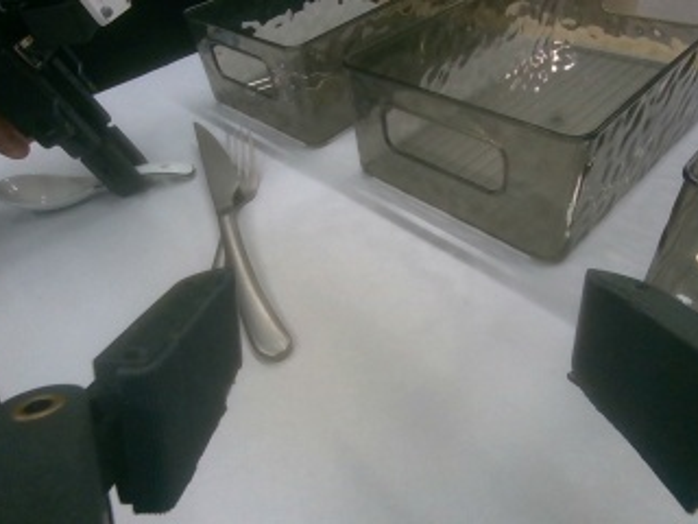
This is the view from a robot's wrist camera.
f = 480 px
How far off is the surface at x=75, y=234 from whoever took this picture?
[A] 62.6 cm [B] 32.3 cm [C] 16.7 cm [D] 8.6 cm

[B] 32.3 cm

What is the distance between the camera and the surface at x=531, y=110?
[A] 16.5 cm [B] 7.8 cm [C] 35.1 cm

[C] 35.1 cm

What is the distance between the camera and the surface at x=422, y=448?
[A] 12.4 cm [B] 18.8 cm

[B] 18.8 cm

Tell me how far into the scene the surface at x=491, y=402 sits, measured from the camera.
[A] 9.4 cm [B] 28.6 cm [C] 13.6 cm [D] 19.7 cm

[D] 19.7 cm

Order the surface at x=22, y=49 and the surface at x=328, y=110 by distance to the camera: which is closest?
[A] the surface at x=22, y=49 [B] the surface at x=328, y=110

[A] the surface at x=22, y=49

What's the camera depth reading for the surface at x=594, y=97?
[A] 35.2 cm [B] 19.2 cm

[A] 35.2 cm

